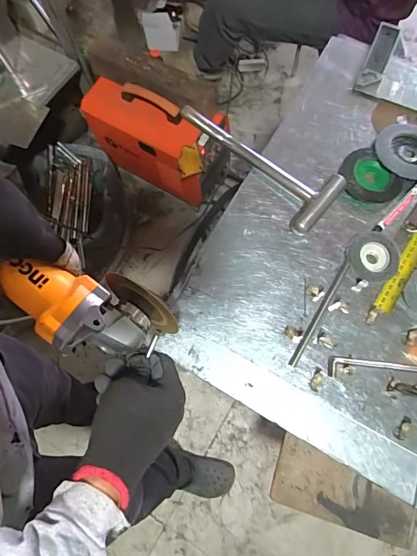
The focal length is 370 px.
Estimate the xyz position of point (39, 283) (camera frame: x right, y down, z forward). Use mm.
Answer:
(-161, 5, 348)

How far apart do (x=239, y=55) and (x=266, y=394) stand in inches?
66.17

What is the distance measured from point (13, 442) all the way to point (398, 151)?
59.7 cm

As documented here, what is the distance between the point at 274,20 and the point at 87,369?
1260 mm

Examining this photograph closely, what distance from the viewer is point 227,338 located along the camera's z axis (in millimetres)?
444

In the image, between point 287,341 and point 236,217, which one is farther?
point 236,217

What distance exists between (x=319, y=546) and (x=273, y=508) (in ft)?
0.553

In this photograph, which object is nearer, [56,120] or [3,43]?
[3,43]

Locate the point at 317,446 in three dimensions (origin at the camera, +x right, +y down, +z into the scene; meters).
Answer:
(0.122, 0.188, 0.408)

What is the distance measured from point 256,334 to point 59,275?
0.233m

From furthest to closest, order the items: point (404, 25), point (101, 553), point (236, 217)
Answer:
1. point (404, 25)
2. point (236, 217)
3. point (101, 553)

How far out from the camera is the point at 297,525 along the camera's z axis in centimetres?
116.3

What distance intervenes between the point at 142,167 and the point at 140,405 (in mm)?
1141

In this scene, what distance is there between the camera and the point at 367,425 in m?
0.414

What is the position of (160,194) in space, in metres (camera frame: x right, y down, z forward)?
(-0.197, -0.340, 1.494)

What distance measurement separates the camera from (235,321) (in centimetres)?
44.9

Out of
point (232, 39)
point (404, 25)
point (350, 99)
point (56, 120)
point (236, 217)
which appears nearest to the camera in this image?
point (236, 217)

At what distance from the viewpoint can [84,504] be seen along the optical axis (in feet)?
0.976

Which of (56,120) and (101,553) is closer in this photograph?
(101,553)

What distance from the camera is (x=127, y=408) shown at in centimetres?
35.6

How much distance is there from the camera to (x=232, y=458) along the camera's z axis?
1226 mm

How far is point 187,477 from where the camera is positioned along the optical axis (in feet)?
3.659

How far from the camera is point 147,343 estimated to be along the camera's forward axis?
0.445m
